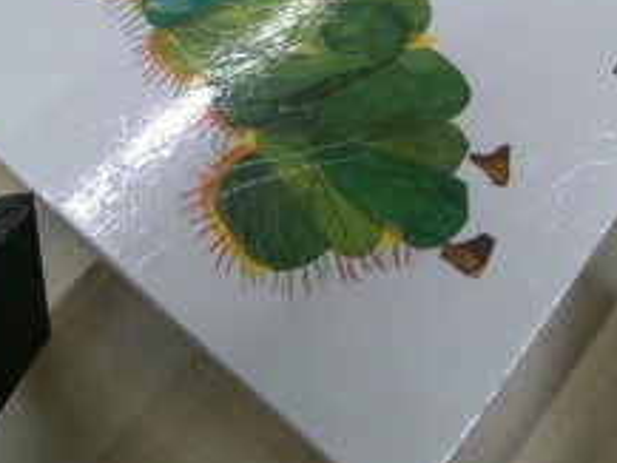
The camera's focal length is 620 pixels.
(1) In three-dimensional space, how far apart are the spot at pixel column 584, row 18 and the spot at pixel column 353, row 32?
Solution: 4 centimeters
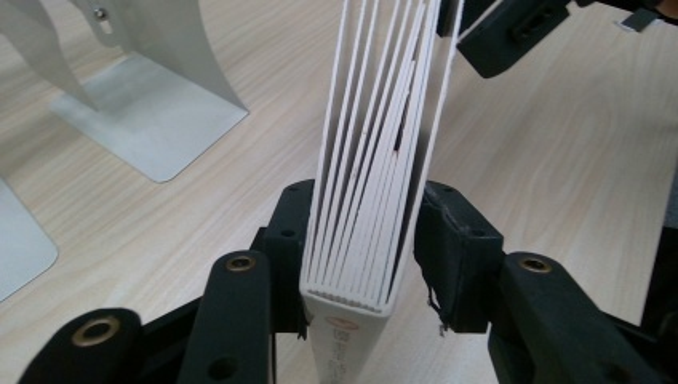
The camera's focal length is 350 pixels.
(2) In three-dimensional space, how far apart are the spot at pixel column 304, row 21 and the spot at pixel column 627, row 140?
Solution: 29 centimeters
